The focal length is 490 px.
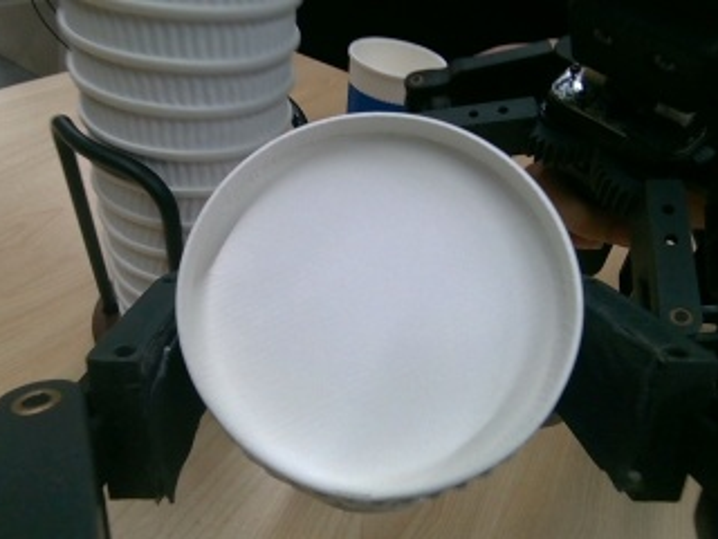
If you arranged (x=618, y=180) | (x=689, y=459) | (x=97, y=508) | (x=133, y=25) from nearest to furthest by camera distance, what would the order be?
(x=97, y=508)
(x=689, y=459)
(x=133, y=25)
(x=618, y=180)

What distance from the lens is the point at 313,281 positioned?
0.254 ft

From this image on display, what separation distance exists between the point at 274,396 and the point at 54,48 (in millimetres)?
1833

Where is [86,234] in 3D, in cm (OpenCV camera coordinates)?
(-12.5, -1.6, 21.4)

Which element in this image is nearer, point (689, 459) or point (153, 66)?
point (689, 459)

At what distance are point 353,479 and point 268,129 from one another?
13.4 centimetres

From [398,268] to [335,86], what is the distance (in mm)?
511

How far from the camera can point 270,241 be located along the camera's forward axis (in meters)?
0.08

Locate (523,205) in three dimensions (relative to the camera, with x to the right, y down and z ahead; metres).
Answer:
(0.026, -0.010, 0.080)

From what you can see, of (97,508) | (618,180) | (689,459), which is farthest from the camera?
(618,180)

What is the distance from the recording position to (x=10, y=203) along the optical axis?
311mm

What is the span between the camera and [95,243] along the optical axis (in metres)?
0.22

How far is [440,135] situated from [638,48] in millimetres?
86

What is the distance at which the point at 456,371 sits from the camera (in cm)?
7.4

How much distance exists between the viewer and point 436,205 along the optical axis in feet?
0.26

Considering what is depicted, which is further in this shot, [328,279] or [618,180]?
[618,180]

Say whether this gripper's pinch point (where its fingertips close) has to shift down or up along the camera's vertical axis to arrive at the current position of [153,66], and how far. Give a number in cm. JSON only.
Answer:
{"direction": "up", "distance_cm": 6.6}

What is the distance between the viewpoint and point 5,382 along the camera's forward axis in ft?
0.72

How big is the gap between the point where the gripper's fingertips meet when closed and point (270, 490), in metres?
0.14

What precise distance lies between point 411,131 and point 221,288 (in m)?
0.04

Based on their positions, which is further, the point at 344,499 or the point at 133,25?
the point at 133,25

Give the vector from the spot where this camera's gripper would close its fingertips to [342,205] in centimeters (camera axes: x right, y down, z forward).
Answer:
(-0.4, -1.8, -3.4)

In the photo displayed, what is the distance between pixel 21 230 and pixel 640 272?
0.33m

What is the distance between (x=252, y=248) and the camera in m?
0.08

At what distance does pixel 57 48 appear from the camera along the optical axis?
1457 millimetres

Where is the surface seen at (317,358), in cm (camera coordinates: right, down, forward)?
(-0.6, 1.4, 7.4)

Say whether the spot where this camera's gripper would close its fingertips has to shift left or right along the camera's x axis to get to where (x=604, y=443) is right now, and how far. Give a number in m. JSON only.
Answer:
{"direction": "right", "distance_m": 0.038}
